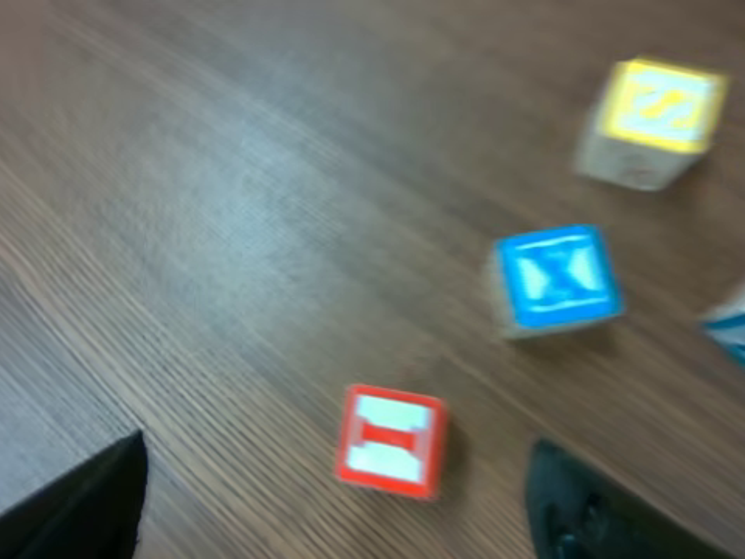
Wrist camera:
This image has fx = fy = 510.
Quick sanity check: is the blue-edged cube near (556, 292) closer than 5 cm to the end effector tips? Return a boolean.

False

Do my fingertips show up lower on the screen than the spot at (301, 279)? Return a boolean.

True

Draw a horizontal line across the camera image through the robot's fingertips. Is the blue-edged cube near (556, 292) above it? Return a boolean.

True

